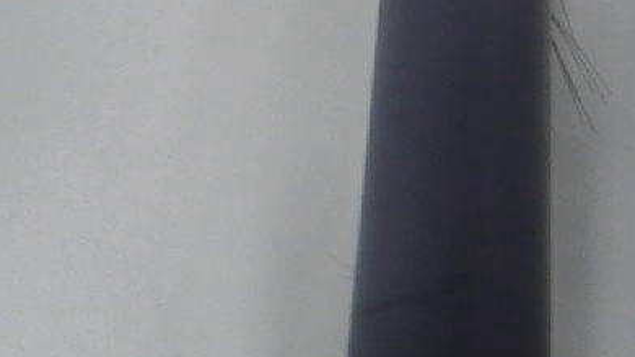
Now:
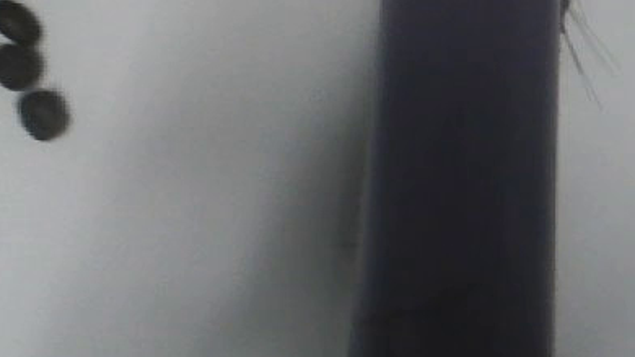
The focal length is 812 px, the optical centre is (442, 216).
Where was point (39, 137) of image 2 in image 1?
out of view
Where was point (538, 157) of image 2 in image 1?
moved
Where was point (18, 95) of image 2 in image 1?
out of view
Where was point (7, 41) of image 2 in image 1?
out of view
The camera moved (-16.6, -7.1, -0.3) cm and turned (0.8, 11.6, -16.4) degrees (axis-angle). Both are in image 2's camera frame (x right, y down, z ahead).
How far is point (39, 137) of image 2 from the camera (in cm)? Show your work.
Same point in image 1: out of view, so can't triangulate
Depth ≈ 16.9 cm
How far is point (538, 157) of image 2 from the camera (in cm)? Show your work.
Same point in image 1: it moved, so can't triangulate
Depth ≈ 10.6 cm
